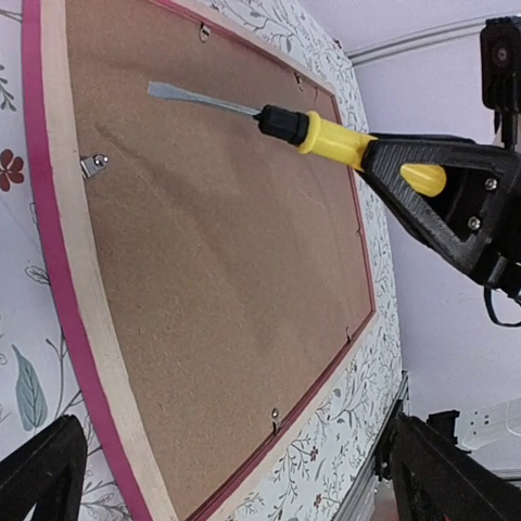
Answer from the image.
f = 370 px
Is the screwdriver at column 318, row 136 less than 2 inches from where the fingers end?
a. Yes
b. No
b
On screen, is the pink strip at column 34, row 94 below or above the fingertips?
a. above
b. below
a
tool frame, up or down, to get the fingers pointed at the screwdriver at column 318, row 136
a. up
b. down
a
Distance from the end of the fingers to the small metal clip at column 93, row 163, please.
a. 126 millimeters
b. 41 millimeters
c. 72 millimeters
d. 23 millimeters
a
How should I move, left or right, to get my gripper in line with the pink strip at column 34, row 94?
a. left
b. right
a
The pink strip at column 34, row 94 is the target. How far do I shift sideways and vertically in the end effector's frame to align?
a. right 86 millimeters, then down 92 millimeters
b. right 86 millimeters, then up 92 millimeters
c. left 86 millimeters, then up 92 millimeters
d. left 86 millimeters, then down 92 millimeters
c
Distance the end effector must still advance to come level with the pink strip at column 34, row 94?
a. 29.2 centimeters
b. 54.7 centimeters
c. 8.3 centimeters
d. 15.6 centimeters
c
